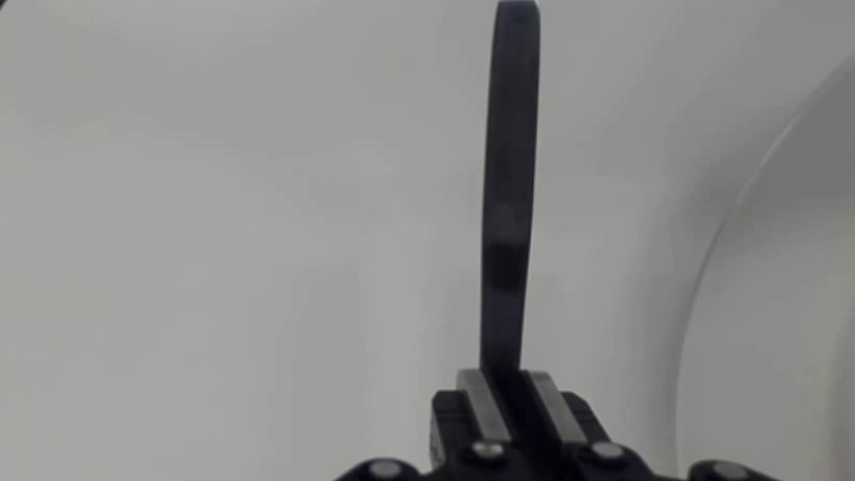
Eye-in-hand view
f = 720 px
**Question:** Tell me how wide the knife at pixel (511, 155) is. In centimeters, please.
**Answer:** 1.1

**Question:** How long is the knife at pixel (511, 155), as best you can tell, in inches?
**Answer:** 3.3

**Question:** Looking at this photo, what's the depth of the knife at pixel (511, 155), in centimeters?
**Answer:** 16.0

